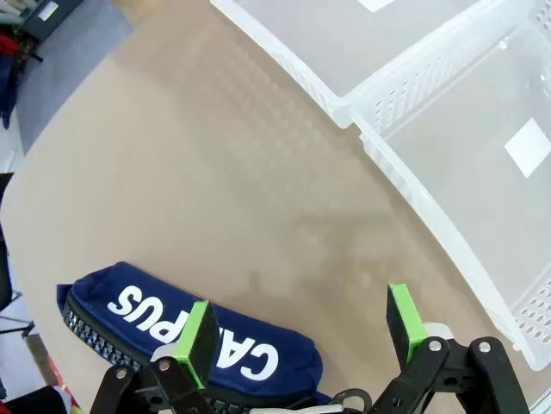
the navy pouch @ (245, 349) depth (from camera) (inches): 8.6
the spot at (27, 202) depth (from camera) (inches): 12.9
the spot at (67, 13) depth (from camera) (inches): 66.3
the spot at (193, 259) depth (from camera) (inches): 10.4
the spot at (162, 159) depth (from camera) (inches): 11.1
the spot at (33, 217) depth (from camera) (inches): 12.6
